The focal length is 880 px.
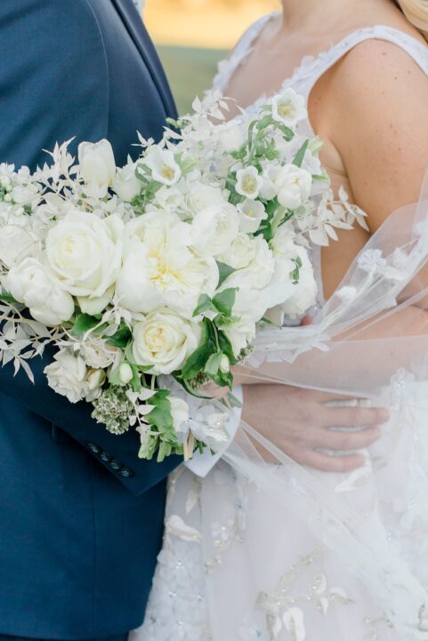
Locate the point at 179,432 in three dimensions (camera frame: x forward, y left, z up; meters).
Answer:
(1.58, 0.06, -0.20)

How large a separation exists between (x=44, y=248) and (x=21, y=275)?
7 centimetres

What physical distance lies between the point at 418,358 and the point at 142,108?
775mm

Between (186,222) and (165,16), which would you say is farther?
(165,16)

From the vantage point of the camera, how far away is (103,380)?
1398 millimetres

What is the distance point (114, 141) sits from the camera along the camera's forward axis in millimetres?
1692

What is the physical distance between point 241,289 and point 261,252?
0.08 meters

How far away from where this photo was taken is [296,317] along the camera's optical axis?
1.92m

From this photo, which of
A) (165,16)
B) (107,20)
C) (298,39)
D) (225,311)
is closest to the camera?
(225,311)

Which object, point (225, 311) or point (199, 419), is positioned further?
point (199, 419)

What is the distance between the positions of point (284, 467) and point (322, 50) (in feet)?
3.38

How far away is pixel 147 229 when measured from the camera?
4.39 feet

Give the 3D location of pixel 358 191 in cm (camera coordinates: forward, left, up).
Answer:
(196, -32, 29)

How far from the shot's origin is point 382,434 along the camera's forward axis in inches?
77.0

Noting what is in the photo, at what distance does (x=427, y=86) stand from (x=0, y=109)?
94cm

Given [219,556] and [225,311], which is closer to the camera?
[225,311]

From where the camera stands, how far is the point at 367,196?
194 cm

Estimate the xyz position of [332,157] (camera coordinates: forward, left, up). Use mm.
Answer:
(1996, -267, 367)

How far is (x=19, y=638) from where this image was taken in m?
1.70

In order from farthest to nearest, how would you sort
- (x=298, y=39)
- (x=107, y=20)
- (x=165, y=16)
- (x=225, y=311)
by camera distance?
(x=165, y=16) → (x=298, y=39) → (x=107, y=20) → (x=225, y=311)

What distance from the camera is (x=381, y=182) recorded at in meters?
1.91

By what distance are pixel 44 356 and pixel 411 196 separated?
34.6 inches

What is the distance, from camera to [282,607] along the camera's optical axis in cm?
187
